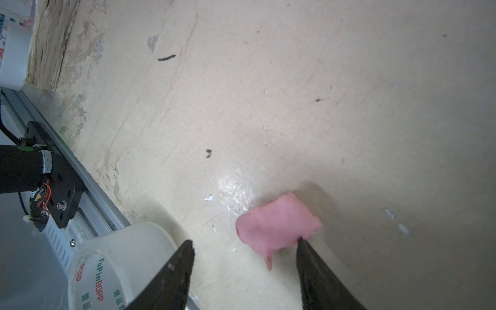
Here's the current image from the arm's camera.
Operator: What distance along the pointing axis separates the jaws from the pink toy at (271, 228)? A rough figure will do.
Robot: 1 cm or so.
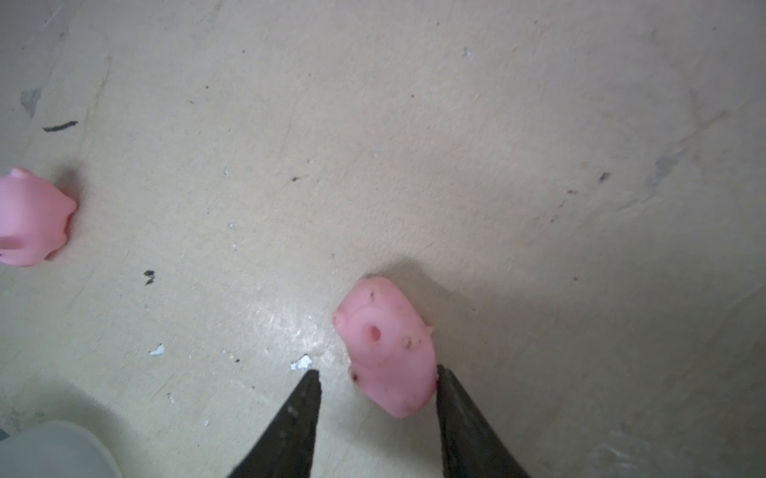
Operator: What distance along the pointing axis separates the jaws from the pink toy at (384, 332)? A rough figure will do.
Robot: 1 cm or so.
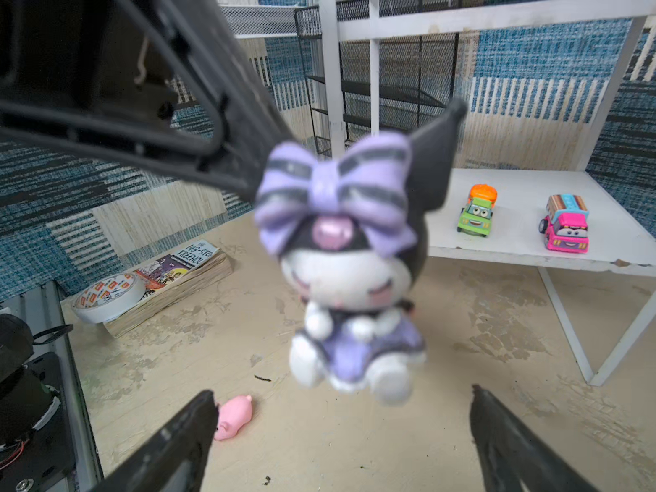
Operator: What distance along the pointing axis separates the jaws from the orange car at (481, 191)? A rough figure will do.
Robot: 21 cm or so.
